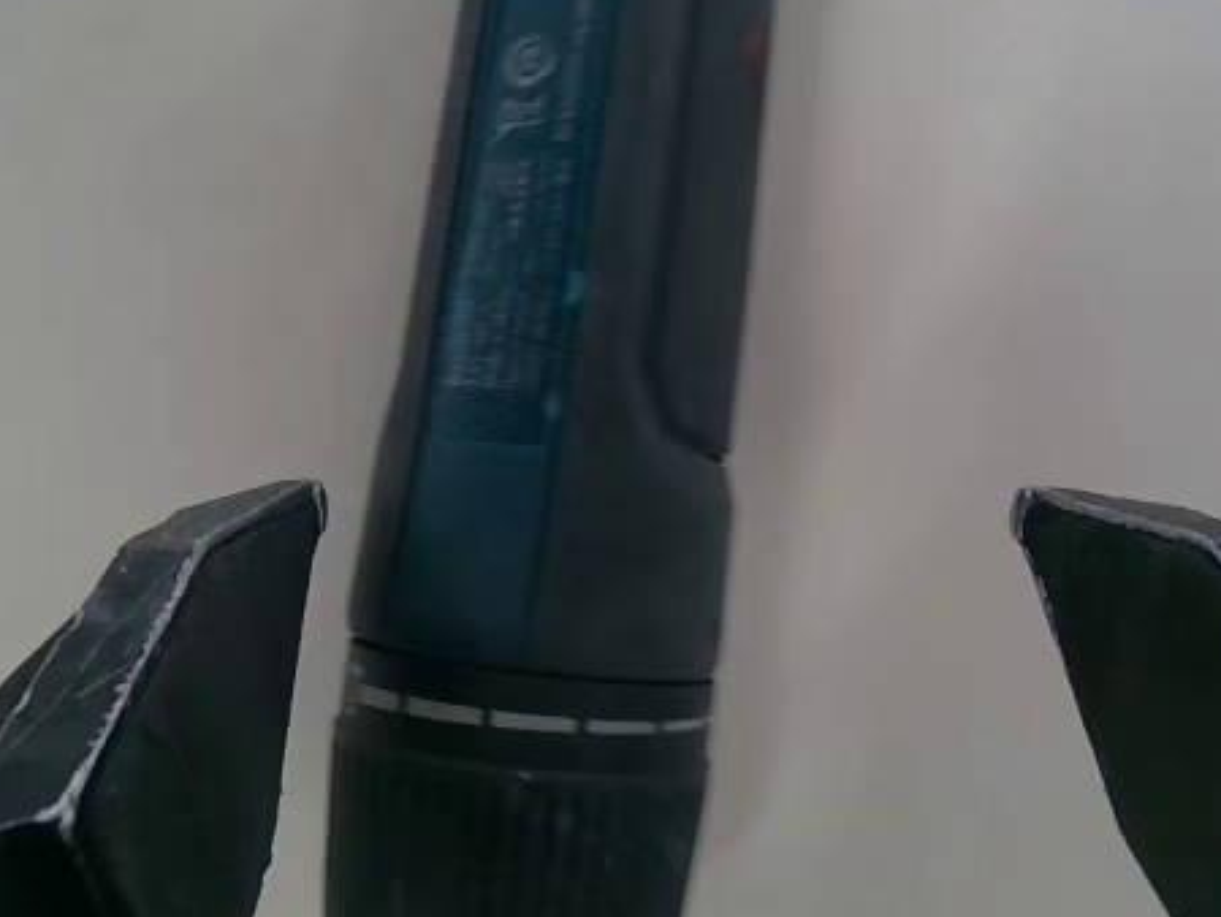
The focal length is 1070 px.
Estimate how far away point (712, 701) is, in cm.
10.1
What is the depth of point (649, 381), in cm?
9.7
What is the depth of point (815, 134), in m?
0.122
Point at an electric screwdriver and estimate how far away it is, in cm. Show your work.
Pixel: (546, 524)
Edges: (404, 347), (734, 381)
Size in the image = sqrt((734 - 404)^2 + (381 - 347)^2) = 332 px
Real size ≈ 3.1 cm
Depth = focal length * real size / size in the image = 1070 * 3.1 / 332 = 10.0 cm
